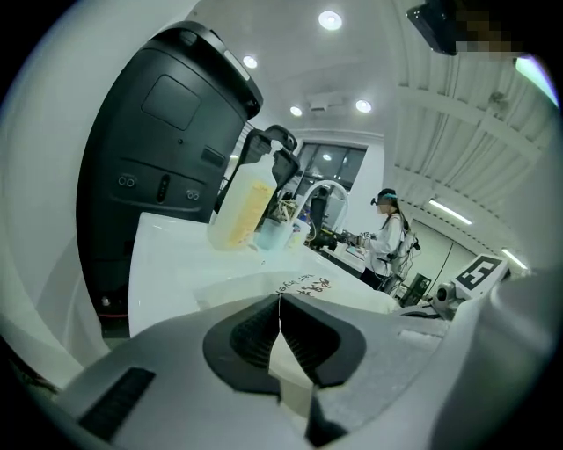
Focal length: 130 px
- Work out how far the spot at pixel 318,164 is from the camera's viewpoint. Measure in feet. Just the number.
= 17.9
- Work out how far the spot at pixel 339,171 is from the camera's viewpoint. Measure in feet. Just the number.
= 16.1
- Work out how far the spot at pixel 181,126 is from the camera's viewpoint. Measure in feet. Just the number.
= 0.9
- Work out how far the spot at pixel 319,257 is from the camera's viewpoint. Measure in feet. Just the number.
= 2.2
- Work out how far the spot at pixel 305,130 is from the camera's viewpoint. Measure in feet. Just the number.
= 16.9
- Work out how far the spot at pixel 342,142 is from the camera's viewpoint. Measure in feet. Just the number.
= 15.2
- In this picture, how far from the camera is the spot at pixel 376,286? Measure in feet. Just the number.
= 3.1
- How far do you reckon the spot at pixel 181,126 is from the spot at pixel 376,286? Measure in feet. Just the number.
= 5.1
